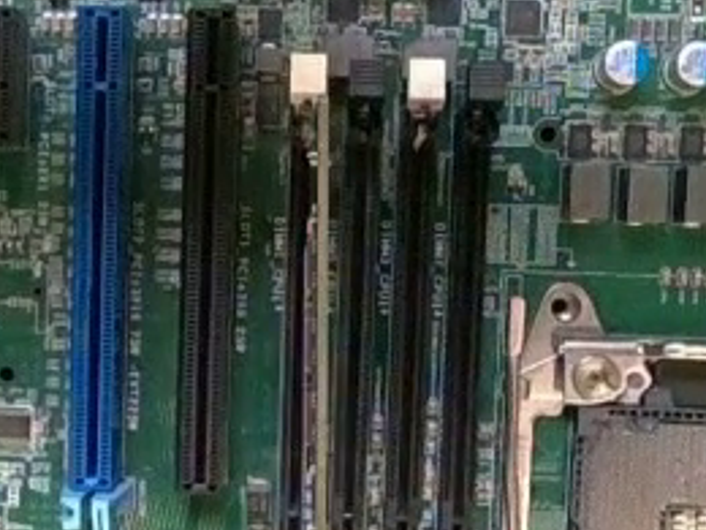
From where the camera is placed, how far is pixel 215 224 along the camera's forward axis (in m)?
0.201

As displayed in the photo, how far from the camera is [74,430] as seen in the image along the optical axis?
200 mm

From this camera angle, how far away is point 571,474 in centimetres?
20.7

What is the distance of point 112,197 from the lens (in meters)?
0.199

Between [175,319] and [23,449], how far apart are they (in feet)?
0.131

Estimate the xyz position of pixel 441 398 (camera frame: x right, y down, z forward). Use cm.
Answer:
(1.6, 2.5, 20.5)

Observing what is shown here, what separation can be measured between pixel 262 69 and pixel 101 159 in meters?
0.035

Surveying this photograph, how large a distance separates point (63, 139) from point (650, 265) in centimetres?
11.4

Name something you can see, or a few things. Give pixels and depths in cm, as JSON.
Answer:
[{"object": "green motherboard", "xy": [9, 270], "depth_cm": 20.4}]

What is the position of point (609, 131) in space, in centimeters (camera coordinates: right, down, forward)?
(4.7, -2.5, 20.8)

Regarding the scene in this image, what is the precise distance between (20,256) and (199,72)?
0.050 m

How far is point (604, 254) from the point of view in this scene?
20.8cm

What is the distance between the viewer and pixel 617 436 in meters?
0.207

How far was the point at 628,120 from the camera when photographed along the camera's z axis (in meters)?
0.208

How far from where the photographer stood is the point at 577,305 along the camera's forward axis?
0.682ft
